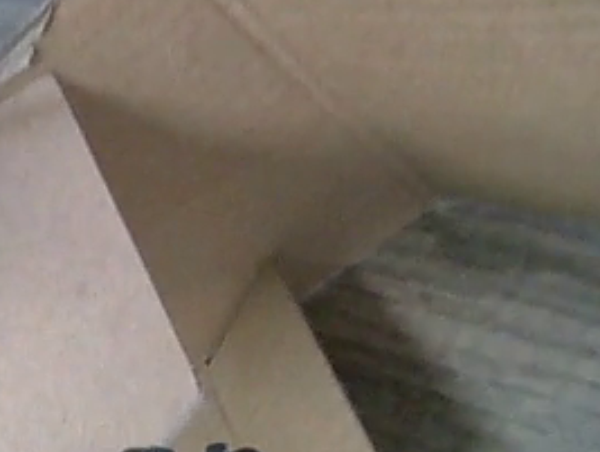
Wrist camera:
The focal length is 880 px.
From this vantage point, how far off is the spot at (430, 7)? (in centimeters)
11.0cm

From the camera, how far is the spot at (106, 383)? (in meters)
0.103m

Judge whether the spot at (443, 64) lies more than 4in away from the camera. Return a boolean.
true

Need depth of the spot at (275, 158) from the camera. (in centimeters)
15.5cm

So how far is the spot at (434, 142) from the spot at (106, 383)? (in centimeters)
7.8cm

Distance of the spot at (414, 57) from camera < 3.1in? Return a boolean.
false

